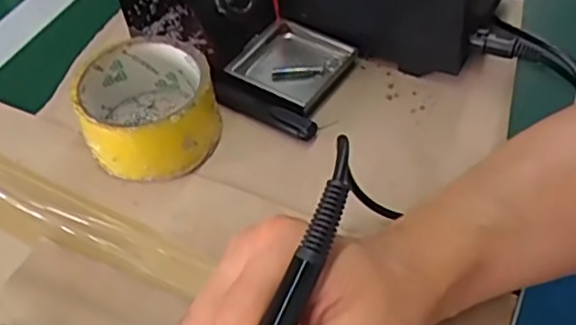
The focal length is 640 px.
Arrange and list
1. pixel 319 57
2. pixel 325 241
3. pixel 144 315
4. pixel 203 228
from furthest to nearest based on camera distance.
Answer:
pixel 319 57
pixel 203 228
pixel 144 315
pixel 325 241

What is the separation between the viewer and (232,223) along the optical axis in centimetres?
37.7

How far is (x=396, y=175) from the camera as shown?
404 mm

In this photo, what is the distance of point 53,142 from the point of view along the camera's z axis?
42.1 centimetres

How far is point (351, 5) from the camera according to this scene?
43.5 cm

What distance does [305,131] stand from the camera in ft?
1.356

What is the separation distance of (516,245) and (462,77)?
17.0cm

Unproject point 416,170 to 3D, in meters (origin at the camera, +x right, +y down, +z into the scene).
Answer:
(0.082, 0.005, 0.408)

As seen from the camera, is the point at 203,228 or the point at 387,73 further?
the point at 387,73

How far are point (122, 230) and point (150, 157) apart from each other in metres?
0.046

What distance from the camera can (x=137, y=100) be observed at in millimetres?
445

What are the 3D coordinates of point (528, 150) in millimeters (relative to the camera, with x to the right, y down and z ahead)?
(126, -6, 338)

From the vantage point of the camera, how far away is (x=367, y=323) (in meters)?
0.239

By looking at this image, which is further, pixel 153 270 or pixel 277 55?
pixel 277 55

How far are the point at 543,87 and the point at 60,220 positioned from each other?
33.3 cm

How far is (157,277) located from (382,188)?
0.146 metres

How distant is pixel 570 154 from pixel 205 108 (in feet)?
0.680

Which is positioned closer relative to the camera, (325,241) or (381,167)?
(325,241)

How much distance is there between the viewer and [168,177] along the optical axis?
0.396 meters

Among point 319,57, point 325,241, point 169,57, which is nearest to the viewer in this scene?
point 325,241

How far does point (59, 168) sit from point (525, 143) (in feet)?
0.919

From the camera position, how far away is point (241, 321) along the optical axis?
0.240 meters

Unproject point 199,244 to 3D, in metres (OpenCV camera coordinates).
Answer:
(-0.051, 0.047, 0.368)
